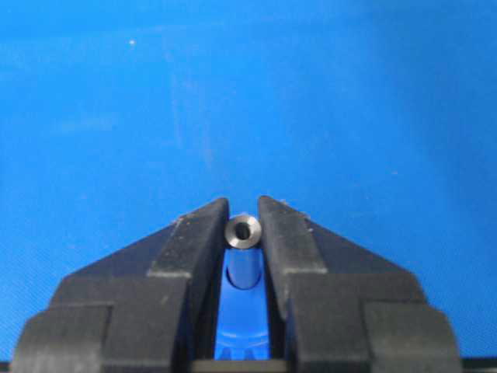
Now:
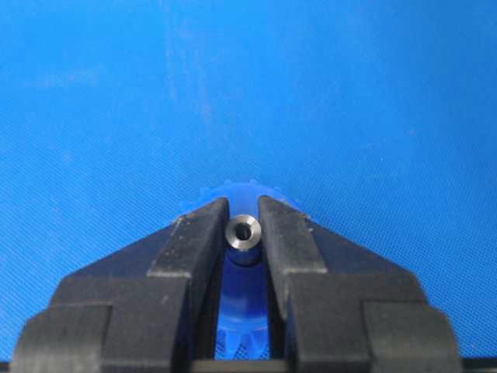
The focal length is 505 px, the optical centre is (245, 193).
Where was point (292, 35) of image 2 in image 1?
[288, 85]
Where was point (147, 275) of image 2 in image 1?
on the gripper
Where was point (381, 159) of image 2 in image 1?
[371, 202]
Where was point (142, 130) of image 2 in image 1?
[149, 174]
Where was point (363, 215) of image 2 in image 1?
hidden
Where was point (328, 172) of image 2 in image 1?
[321, 214]
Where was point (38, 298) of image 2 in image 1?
hidden
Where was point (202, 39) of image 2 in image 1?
[205, 89]
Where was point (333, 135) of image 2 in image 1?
[326, 179]
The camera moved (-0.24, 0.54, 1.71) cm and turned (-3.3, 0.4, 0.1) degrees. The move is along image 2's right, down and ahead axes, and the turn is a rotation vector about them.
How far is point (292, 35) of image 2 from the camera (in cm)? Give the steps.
Match in image 1: (288, 85)
Lens distortion: small
Corrected for the turn = (288, 85) rotated by (3.3, -0.4, -0.1) degrees = (285, 54)
Disparity in y = 54 - 35 = 19 px
Pixels from centre = 54 - 193 = -139 px
Depth = (focal length · move down - pixels from centre · move ahead) / disparity = (505 · 0.54 - (-139) · 1.71) / 19 = (272.7 - (-237.69)) / 19 = 510.39 / 19 = 26.9 cm
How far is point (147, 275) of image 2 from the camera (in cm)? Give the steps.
Match in image 1: it moves with the camera, so can't triangulate
Depth ≈ 8.6 cm
